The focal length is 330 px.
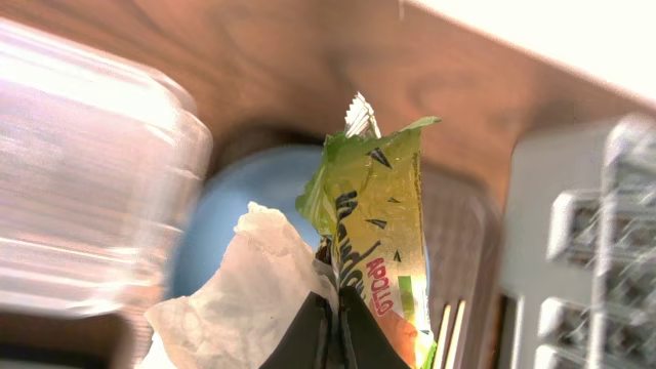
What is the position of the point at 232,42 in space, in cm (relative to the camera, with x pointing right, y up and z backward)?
(-8.9, 13.0, -30.0)

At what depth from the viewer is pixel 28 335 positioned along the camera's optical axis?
9.60 inches

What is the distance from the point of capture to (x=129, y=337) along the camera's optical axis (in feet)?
0.852

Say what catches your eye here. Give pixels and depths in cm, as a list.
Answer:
- glossy green-and-orange snack wrapper (374,226): 9.4 cm

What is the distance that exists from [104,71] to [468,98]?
0.350 m

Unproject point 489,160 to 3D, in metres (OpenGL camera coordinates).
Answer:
(0.175, 0.027, -0.364)

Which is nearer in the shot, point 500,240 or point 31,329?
point 31,329

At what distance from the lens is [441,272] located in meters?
0.335

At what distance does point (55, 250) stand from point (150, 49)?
17.7cm

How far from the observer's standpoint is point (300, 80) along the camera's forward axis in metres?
0.315

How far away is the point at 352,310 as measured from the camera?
0.076 m

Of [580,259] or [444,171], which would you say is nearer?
[580,259]

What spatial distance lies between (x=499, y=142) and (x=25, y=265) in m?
0.447

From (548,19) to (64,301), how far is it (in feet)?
1.661

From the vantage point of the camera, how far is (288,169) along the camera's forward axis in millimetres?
265

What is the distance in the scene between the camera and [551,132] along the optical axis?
391mm

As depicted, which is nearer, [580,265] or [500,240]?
[580,265]

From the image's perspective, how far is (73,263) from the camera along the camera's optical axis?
25.3 centimetres
